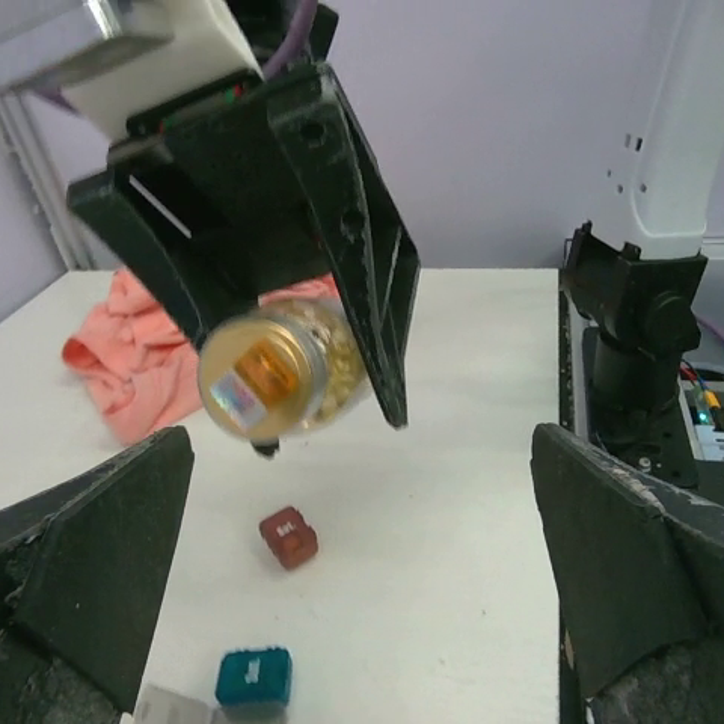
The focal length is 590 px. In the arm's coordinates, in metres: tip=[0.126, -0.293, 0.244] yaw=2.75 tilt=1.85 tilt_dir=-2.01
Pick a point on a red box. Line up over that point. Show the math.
Red box: at (293, 542)
Spot straight below the gripper: below the picture
Error right in the picture ~ -0.077 m
Error up in the picture ~ 0.145 m
Picture right, in the arm's axes = (cos(yaw), sin(yaw)) = (cos(2.75), sin(2.75)) = (-0.924, 0.382)
Picture up, in the arm's axes = (-sin(yaw), cos(yaw)) = (-0.382, -0.924)
Move = error right * picture right + error up * picture up = -0.077 * (-0.924, 0.382) + 0.145 * (-0.382, -0.924) = (0.016, -0.163) m
Target = tip + move = (0.126, -0.293) + (0.016, -0.163) = (0.142, -0.456) m
Distance to move = sqrt(0.016**2 + (-0.163)**2) = 0.164 m
Lined up to begin with (within 0.02 m)? 0.164 >= 0.02, so no
